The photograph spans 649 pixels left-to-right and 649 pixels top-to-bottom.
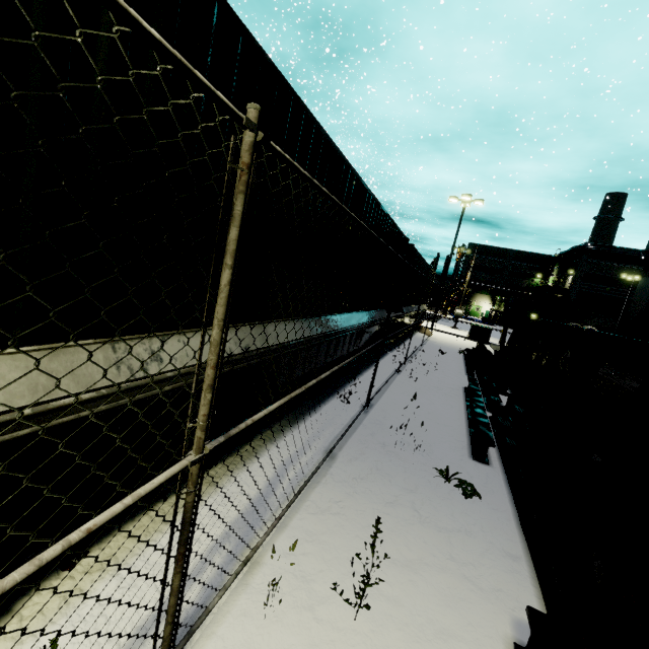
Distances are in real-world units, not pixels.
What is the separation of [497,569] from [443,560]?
1.85ft

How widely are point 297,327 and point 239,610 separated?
2924mm

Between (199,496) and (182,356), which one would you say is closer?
(199,496)

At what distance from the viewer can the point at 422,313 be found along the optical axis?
71.6ft

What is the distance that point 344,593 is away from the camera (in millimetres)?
2697

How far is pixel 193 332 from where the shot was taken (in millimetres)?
2707

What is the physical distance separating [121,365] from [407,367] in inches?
395

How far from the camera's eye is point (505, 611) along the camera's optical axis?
285cm

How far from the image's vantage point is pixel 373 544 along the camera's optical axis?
2.40 metres

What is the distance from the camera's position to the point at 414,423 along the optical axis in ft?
21.4

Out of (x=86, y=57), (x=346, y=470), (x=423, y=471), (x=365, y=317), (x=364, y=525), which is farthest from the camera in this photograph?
(x=365, y=317)

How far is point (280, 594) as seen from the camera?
257 cm

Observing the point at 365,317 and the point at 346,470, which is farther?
the point at 365,317

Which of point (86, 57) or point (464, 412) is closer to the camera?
point (86, 57)

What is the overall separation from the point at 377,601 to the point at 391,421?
12.6ft

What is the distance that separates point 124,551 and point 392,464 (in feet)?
11.4

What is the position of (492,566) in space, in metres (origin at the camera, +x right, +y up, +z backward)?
(1.71, -2.47, -3.31)

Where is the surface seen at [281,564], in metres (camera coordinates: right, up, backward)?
(-0.38, -2.09, -2.83)

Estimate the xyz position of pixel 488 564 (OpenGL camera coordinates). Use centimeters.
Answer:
(168, -246, -332)

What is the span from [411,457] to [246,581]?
3221 mm

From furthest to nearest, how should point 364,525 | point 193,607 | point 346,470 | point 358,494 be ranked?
point 346,470 > point 358,494 > point 364,525 > point 193,607

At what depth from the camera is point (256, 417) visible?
7.11 feet

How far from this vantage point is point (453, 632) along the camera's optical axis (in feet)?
8.45
